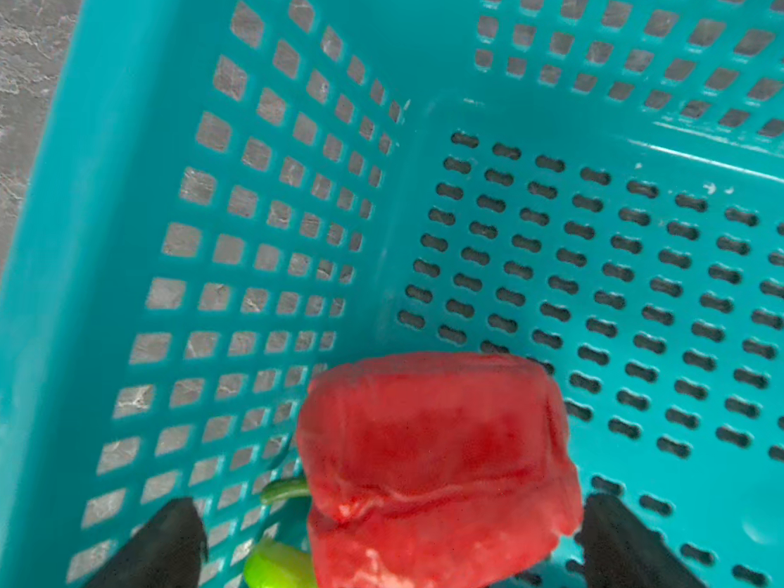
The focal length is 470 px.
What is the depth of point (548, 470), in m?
0.118
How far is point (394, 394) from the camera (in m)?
0.119
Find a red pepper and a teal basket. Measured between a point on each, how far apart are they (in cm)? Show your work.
Red pepper: pixel (431, 435), depth ≈ 11.7 cm
Teal basket: pixel (609, 110), depth ≈ 15.0 cm
Offset in the image plane ≈ 10.3 cm
Depth offset = 15.0 - 11.7 = 3.3 cm
Distance = √(offset in the image plane² + depth offset²) = √(10.3² + 3.3²) = 10.8 cm
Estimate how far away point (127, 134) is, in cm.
8.0
